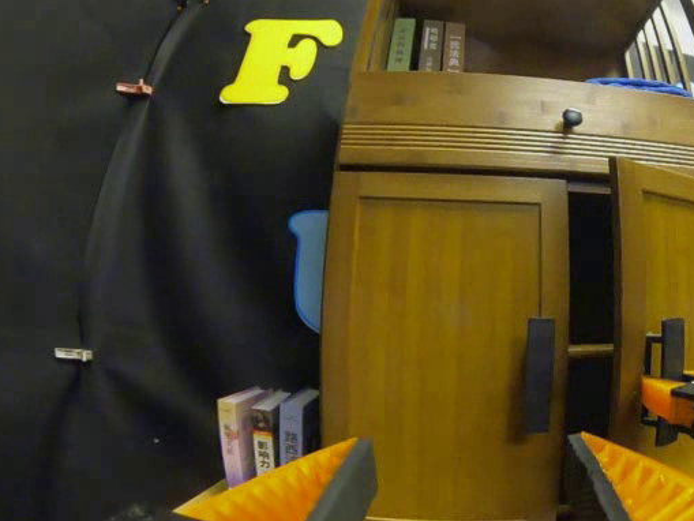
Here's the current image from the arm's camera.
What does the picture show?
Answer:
A robot gripper with orange fingers faces a wooden cabinet with one door ajar, beside a black cloth backdrop with a yellow letter F and some books.
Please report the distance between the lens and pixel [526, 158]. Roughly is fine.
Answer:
47cm
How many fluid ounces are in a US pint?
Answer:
16 fluid ounces
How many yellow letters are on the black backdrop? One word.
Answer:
One
